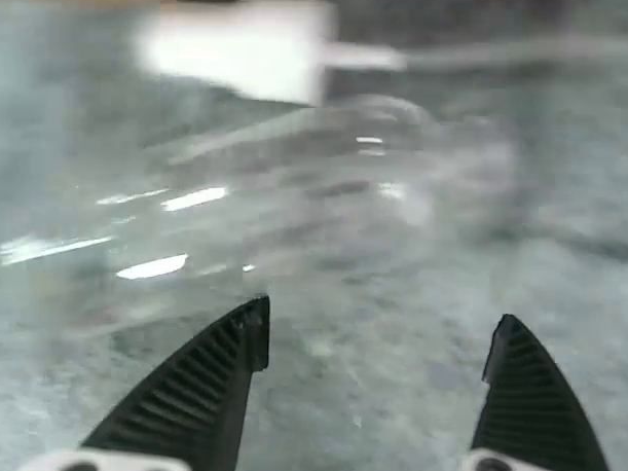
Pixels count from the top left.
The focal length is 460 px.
<question>What's the distance to pixel 48,260 from the camera position?</question>
<answer>15.1 cm</answer>
<question>I need to know: is pixel 585,394 nearer the camera than pixel 602,11 is?</question>
<answer>Nope</answer>
<question>what is distance of pixel 6,312 to the camera</question>
<answer>15.9 cm</answer>
<question>Quick check: how far is pixel 193,282 from pixel 377,157?</question>
<answer>7.1 cm</answer>
